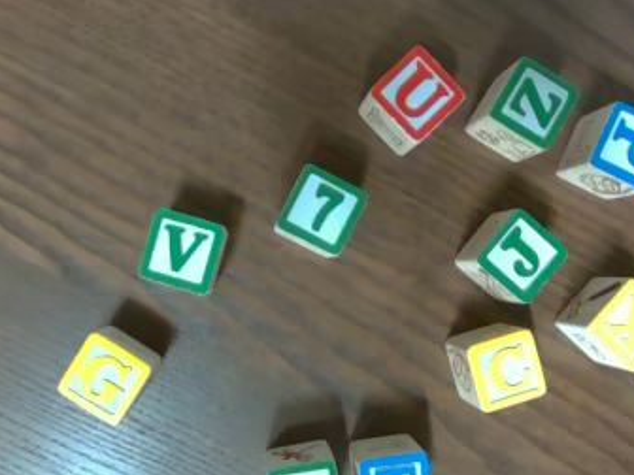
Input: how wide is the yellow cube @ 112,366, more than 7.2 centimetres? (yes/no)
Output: No
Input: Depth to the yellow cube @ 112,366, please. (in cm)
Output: 25.7 centimetres
